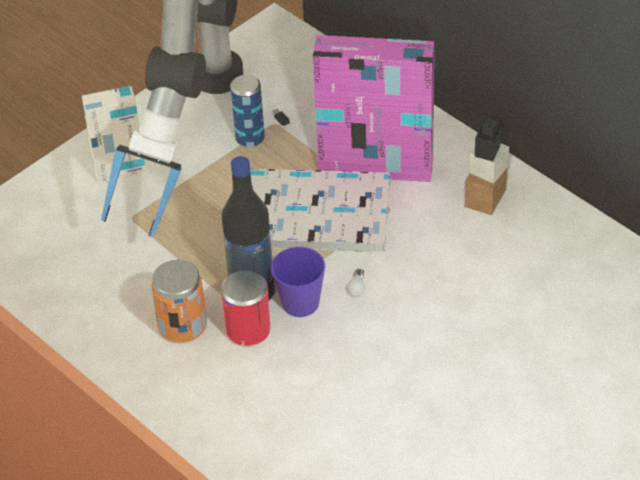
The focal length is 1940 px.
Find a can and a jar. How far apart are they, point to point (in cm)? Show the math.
Can: at (247, 111), depth ≈ 338.9 cm
Jar: at (179, 301), depth ≈ 308.1 cm
Difference across the image ≈ 33.7 cm
Depth difference = 338.9 − 308.1 = 30.8 cm
Distance = √(difference across the image² + depth difference²) = √(33.7² + 30.8²) = 45.7 cm
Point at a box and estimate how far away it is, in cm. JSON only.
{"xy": [112, 130], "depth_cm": 333.0}
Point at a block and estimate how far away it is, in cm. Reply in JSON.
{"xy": [484, 193], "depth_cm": 329.4}
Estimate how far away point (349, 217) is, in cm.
330.7
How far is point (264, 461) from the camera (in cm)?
299.2
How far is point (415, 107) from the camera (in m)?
3.256
